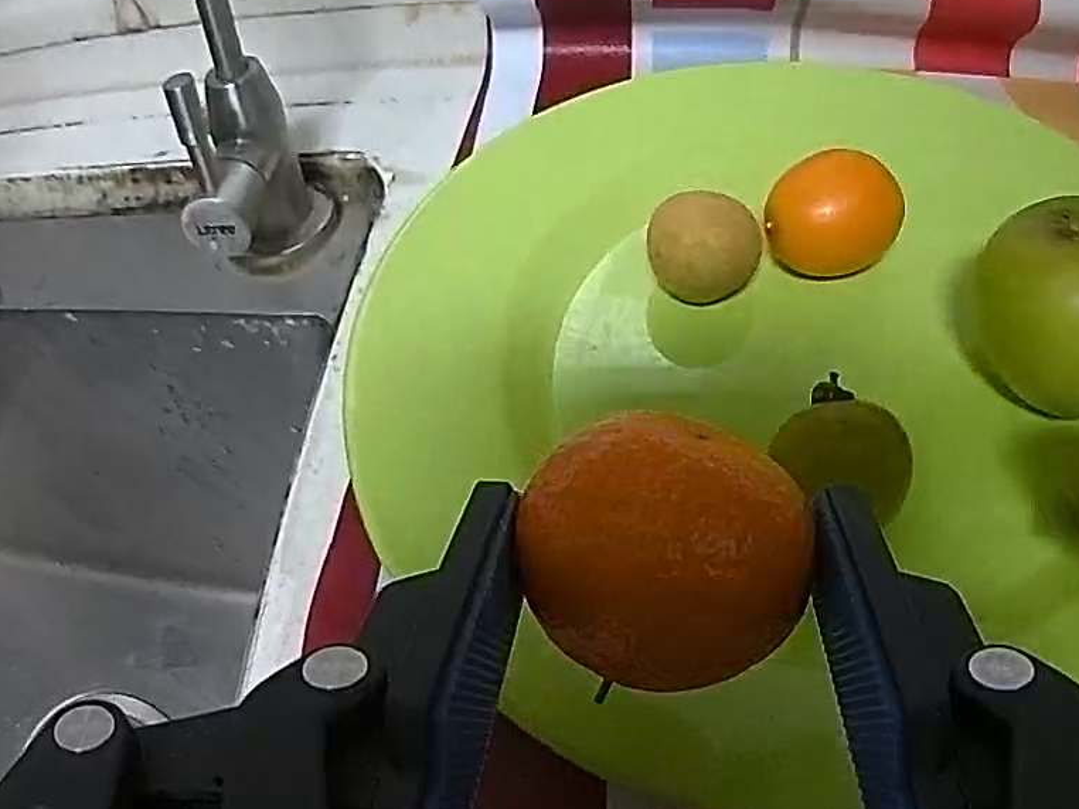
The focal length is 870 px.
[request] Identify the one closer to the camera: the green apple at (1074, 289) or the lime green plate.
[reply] The green apple.
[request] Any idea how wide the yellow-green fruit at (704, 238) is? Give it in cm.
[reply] 2.8 centimetres.
